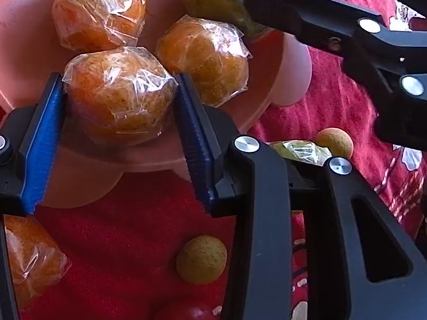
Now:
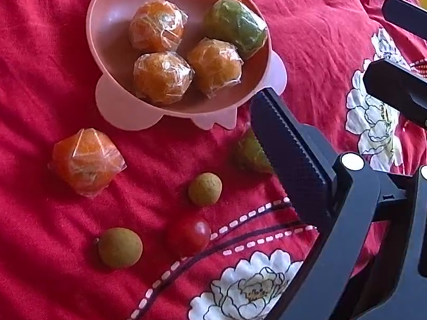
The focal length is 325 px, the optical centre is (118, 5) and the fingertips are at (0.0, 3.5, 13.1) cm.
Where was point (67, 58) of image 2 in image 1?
out of view
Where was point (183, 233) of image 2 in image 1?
out of view
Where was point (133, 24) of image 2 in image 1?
[56, 6]
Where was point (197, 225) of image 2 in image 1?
[193, 309]
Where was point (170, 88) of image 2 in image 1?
[120, 119]
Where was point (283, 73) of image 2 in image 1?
[306, 57]
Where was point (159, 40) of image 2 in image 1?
[102, 34]
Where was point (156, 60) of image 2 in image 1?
[96, 66]
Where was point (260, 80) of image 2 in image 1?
[273, 82]
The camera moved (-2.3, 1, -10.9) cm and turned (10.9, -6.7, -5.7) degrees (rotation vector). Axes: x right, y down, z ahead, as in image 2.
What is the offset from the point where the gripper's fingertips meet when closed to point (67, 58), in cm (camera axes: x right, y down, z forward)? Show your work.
In image 1: out of view, so can't triangulate
Depth ≈ 22.6 cm
Right of the camera = (x − centre x) × depth ÷ focal length = (67 − 118) × 22.6 ÷ 325 = -3.5 cm
Down from the camera = (y − centre y) × depth ÷ focal length = (58 − 5) × 22.6 ÷ 325 = 3.7 cm
From the fingertips = (right, down, depth) − fingertips = (-3.5, 3.7, 22.6) − (0.0, 3.5, 13.1) = (-3.5, 0.2, 9.5) cm
Between the fingers? no
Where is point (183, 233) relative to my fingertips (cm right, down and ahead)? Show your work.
In image 1: out of view, so can't triangulate
Depth ≈ 15.9 cm
Right of the camera ≈ 4.0 cm
Down from the camera ≈ 13.9 cm
From the fingertips = (right, down, depth) − fingertips = (4.0, 13.9, 15.9) − (0.0, 3.5, 13.1) = (4.0, 10.4, 2.8) cm
Between the fingers? no
